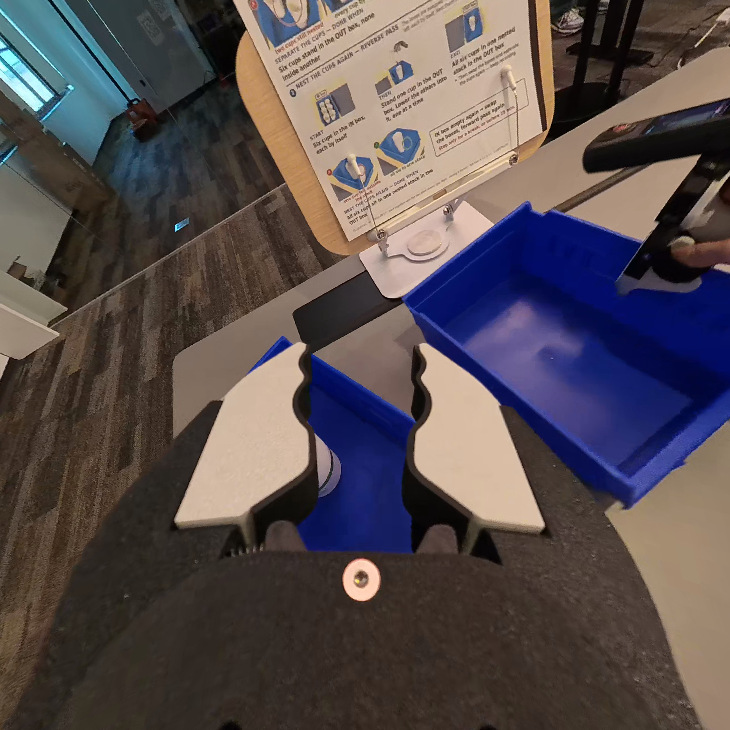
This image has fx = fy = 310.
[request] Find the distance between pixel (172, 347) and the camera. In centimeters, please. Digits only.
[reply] 190.0
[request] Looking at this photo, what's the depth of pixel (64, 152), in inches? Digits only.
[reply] 141.4
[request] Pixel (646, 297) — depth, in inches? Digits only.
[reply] 13.2
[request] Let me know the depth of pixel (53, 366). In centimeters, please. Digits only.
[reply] 227.9
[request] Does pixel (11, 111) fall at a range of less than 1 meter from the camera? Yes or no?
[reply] No.
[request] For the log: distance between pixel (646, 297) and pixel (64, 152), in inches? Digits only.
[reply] 219.7
